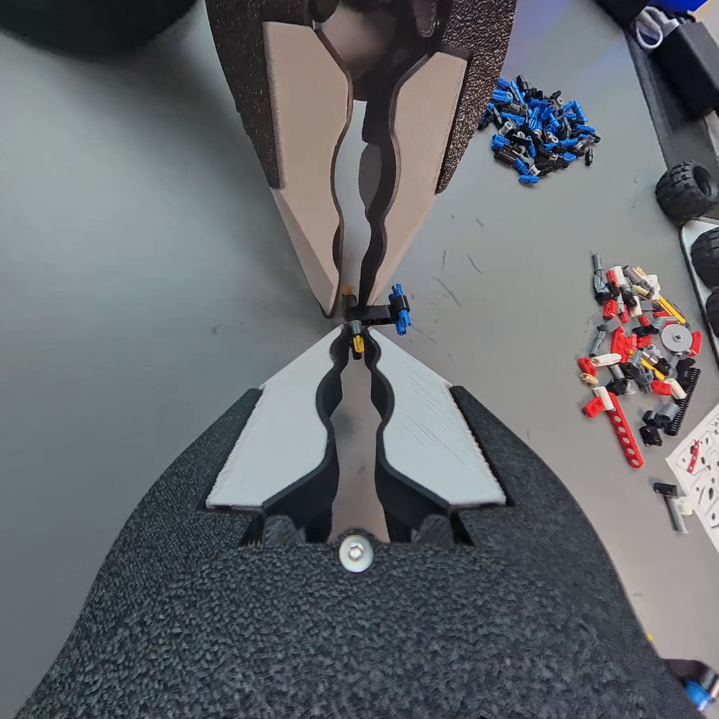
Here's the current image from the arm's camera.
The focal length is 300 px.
**Which one is closer up, pixel (697, 305) or pixel (695, 432)?**
Pixel (695, 432) is closest.

**Tell me the distance between the camera and pixel (113, 210).**
About 14.7 centimetres from the camera.

**What depth does the camera see pixel (599, 66) at?**
I'd estimate 32.5 centimetres.

**Which is farther away in this picture, pixel (578, 66) or pixel (33, 410)?**
Pixel (578, 66) is deeper.

**What's the distance from my viewpoint to pixel (407, 29)?**
Estimated at 9.8 centimetres.

**Quick check: how far is pixel (599, 66) from pixel (33, 410)?**
I'd say 55.5 centimetres.

